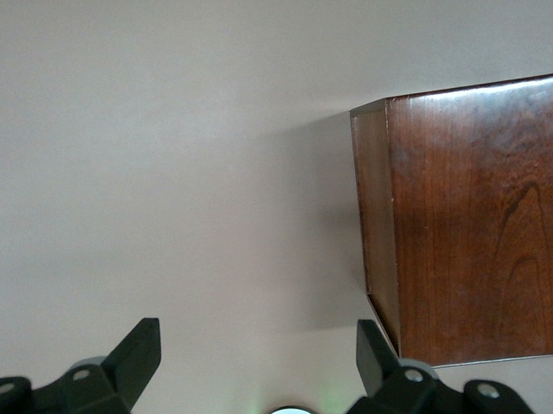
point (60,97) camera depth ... 578 mm
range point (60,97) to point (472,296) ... 709 mm
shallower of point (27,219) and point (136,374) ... point (136,374)
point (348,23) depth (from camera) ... 538 mm
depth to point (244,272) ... 639 mm
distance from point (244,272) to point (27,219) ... 424 mm
